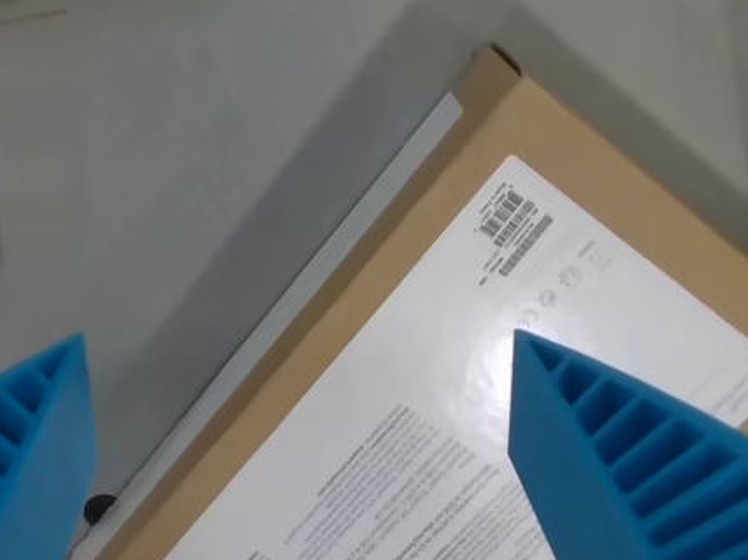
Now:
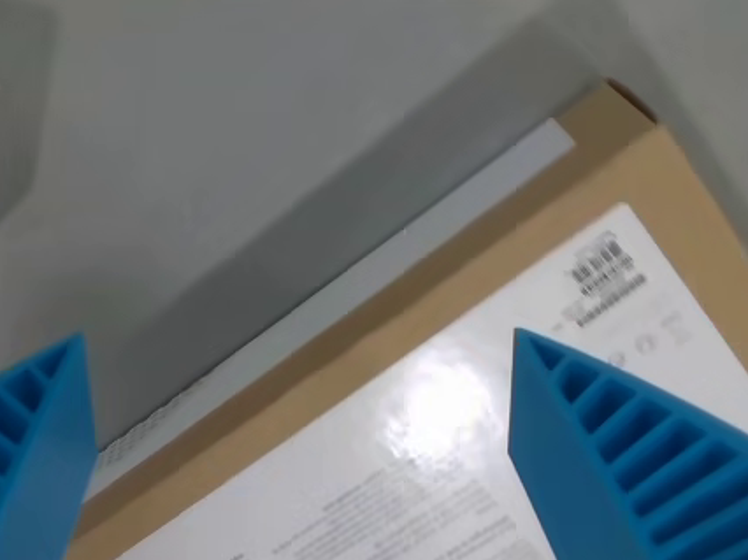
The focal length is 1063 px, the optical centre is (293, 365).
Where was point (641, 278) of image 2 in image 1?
[548, 219]
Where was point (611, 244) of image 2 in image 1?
[511, 195]
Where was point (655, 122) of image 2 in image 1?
[520, 74]
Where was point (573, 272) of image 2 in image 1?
[482, 228]
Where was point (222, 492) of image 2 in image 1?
[224, 498]
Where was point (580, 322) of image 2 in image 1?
[502, 271]
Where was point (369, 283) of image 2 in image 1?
[316, 279]
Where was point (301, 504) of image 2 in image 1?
[298, 494]
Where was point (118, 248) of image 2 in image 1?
[92, 299]
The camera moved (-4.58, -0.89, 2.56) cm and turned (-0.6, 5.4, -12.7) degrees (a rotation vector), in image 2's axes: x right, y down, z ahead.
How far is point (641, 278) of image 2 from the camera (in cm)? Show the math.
Match in image 1: (548, 219)
Lens distortion: small
With the camera's turn undone = (548, 219) rotated by (0.6, -5.4, 12.7) degrees = (472, 258)
Shift in x = 472 - 641 = -169 px
Pixels from centre = 472 - 293 = 179 px
Depth = (focal length * move right - pixels from centre * move ahead) / shift = (1063 * (-4.58) - 179 * 2.56) / (-169) = (-4868.54 - 458.24) / (-169) = -5326.78 / (-169) = 31.5 cm
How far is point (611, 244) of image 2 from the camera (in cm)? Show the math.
Match in image 1: (511, 195)
Lens distortion: small
With the camera's turn undone = (511, 195) rotated by (0.6, -5.4, 12.7) degrees = (442, 227)
Shift in x = 442 - 611 = -169 px
Pixels from centre = 442 - 293 = 149 px
Depth = (focal length * move right - pixels from centre * move ahead) / shift = (1063 * (-4.58) - 149 * 2.56) / (-169) = (-4868.54 - 381.44) / (-169) = -5249.98 / (-169) = 31.1 cm
